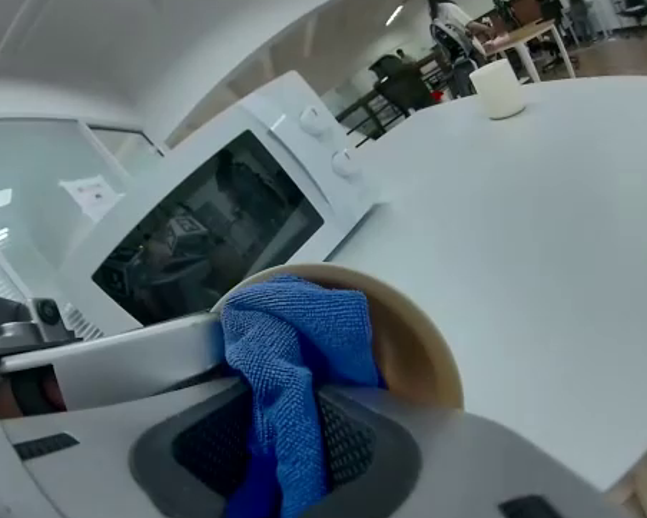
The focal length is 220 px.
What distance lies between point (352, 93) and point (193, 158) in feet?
14.40

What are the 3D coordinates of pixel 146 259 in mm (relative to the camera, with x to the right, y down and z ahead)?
(-198, -1, 195)

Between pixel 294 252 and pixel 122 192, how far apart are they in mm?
1503

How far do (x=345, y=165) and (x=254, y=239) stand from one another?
0.17m

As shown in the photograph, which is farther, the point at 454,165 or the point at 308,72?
the point at 308,72

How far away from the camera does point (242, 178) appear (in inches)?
9.65

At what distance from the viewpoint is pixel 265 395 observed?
80 millimetres

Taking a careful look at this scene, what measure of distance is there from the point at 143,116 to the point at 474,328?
123.05 inches

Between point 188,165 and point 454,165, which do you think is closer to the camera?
point 188,165

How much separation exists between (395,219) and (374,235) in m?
0.04

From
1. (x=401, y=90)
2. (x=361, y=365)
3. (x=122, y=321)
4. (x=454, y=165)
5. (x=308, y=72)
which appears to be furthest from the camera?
(x=308, y=72)

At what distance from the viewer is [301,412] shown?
78 millimetres

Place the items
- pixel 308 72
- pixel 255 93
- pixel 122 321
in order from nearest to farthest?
1. pixel 122 321
2. pixel 255 93
3. pixel 308 72

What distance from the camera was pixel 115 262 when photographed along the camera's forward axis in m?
0.17

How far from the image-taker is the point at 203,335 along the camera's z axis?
3.28 inches

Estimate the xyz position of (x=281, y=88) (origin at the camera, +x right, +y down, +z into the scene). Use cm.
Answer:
(-4.8, -23.6, 25.1)

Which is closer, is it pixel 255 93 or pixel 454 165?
pixel 255 93

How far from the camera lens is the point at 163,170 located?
193mm

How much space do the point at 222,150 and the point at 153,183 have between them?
3.55 inches

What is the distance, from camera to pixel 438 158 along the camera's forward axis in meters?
0.36

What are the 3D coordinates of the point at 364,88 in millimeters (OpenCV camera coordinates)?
(855, -3082, 3428)

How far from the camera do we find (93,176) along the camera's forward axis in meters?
0.83

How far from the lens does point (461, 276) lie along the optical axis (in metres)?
0.17
